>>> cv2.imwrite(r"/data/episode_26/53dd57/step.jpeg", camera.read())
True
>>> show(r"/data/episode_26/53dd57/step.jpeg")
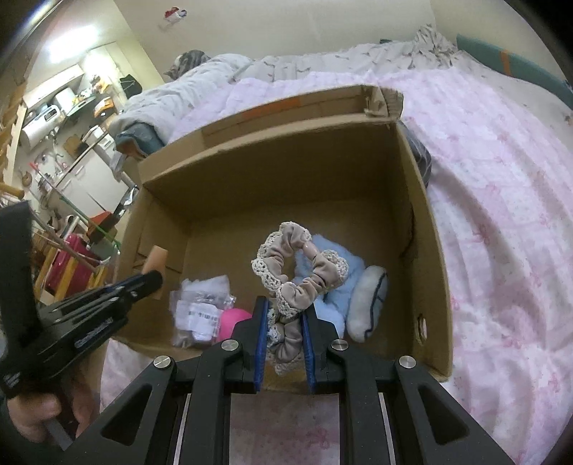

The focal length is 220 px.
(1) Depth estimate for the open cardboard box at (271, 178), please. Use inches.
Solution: About 8.6 in from the camera.
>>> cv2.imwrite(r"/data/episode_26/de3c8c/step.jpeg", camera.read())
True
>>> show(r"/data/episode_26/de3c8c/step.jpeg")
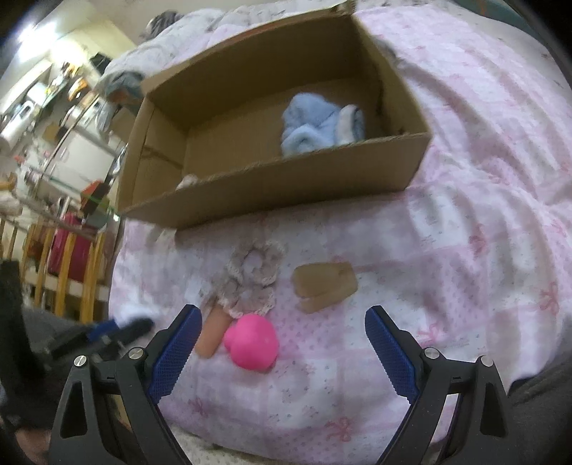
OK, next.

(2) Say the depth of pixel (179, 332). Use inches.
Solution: The camera is 3.3 in from pixel (179, 332).
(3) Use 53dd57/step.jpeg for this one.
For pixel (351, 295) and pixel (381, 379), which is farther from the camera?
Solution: Pixel (351, 295) is the farther one.
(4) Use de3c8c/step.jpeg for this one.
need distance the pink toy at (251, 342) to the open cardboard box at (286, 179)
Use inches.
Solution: Straight line: 4.6 in.
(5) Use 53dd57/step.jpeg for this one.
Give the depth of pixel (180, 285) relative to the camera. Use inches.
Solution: Its depth is about 10.6 in.
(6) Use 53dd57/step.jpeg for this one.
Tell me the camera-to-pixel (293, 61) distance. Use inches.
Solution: Maybe 29.7 in.
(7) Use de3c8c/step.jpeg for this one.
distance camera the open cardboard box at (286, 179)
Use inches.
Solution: Around 5.8 in.
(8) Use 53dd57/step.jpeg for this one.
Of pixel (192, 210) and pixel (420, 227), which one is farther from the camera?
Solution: I'd go with pixel (192, 210).
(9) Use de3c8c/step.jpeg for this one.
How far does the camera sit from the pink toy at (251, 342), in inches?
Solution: Roughly 5.6 in.
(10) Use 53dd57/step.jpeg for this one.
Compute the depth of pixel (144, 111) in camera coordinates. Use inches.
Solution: Looks like 16.0 in.
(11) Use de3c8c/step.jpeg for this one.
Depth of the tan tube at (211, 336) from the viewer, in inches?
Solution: Maybe 7.2 in.
